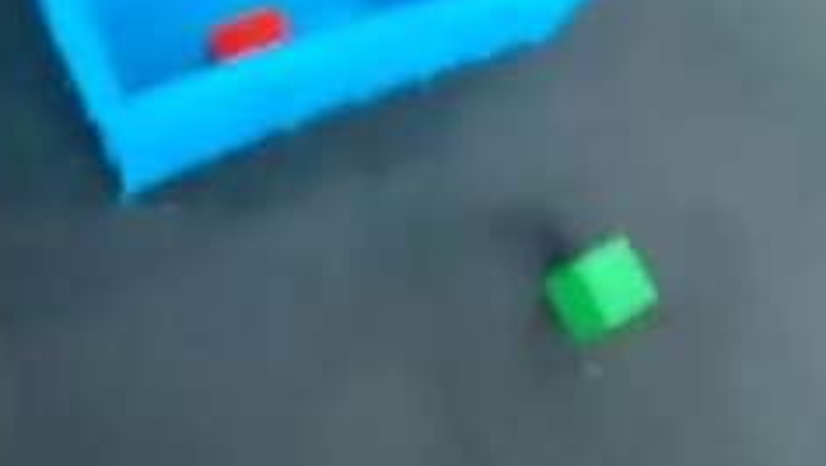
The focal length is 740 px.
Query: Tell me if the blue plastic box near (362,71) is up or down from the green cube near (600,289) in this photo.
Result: up
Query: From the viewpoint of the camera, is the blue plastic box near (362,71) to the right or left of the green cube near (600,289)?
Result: left
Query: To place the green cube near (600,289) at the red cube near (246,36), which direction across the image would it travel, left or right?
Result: left
